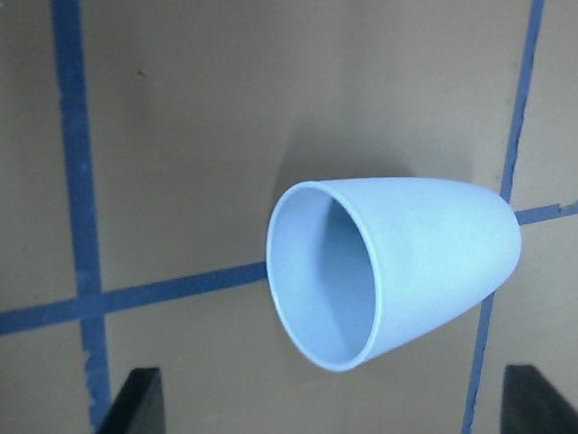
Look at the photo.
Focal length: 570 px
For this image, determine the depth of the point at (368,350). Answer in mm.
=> Depth: 216 millimetres.
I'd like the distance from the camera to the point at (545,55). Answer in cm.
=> The camera is 32 centimetres from the point at (545,55).
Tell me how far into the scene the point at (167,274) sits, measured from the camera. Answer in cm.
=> About 25 centimetres.
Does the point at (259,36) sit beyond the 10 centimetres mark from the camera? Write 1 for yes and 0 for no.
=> 1
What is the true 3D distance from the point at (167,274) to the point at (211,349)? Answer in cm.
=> Straight line: 5 centimetres.
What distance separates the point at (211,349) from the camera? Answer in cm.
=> About 27 centimetres from the camera.
